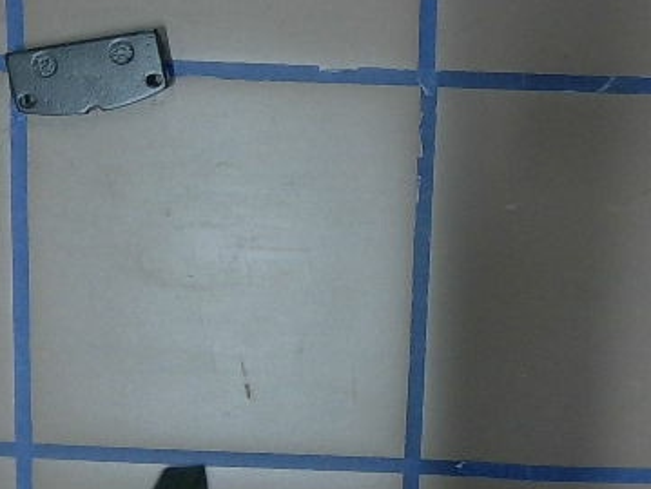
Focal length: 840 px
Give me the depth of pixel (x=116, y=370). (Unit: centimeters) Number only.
53.6
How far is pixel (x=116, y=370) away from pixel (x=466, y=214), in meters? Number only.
0.235
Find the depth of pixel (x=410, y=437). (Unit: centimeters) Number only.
52.8
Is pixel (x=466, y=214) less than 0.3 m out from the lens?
no
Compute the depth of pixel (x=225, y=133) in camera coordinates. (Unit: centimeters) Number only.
49.8
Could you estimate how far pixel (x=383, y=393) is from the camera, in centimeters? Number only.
52.4
